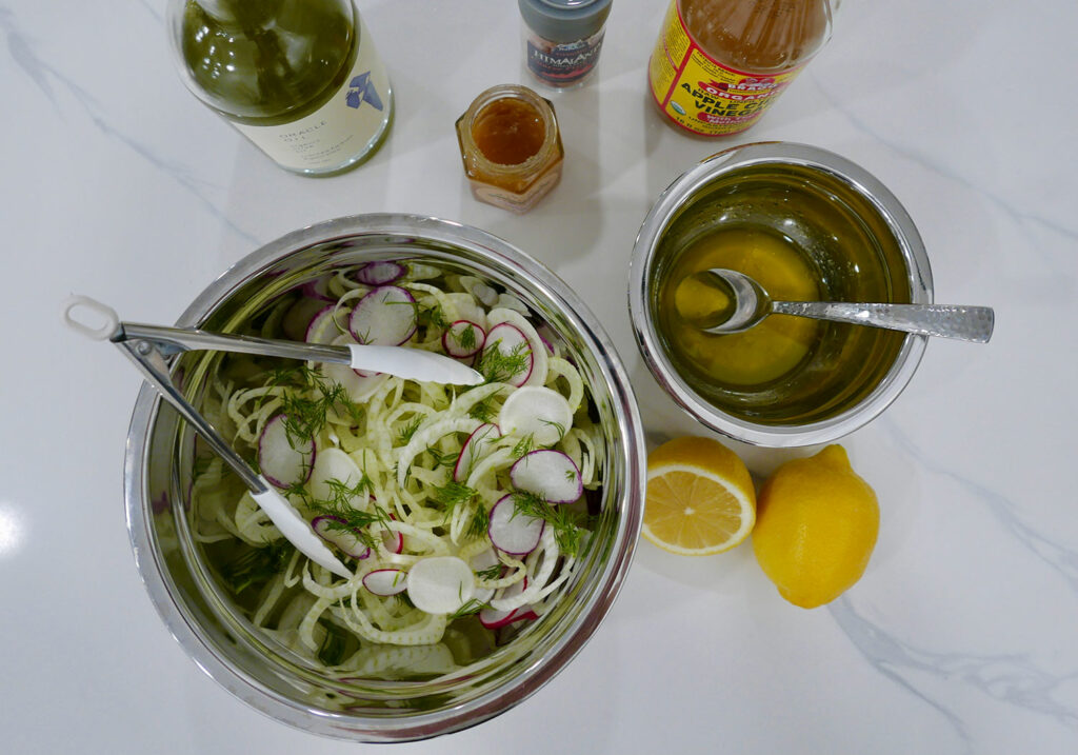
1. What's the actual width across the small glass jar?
57 mm
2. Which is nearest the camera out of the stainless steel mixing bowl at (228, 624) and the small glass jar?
the stainless steel mixing bowl
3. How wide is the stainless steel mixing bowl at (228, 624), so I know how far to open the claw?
252 mm
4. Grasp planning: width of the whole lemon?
67 mm
